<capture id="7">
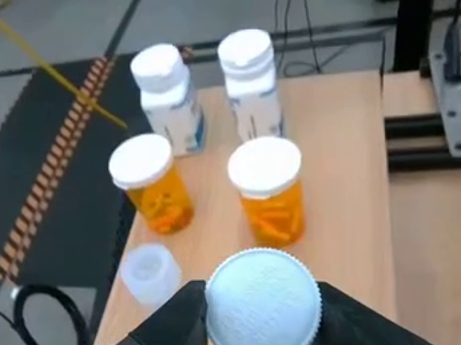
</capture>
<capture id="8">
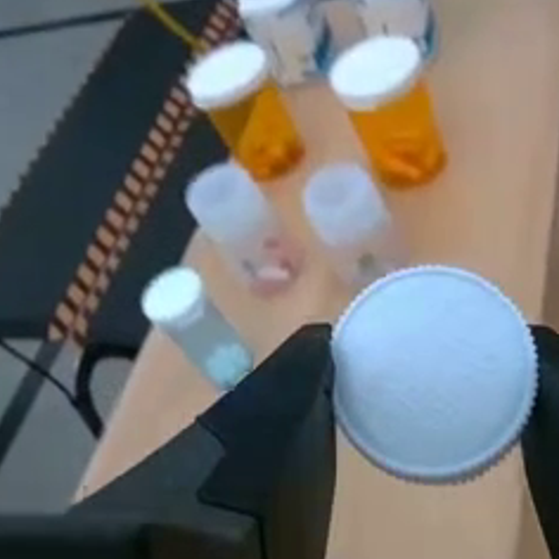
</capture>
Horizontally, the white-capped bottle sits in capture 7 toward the left.
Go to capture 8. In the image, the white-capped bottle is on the right.
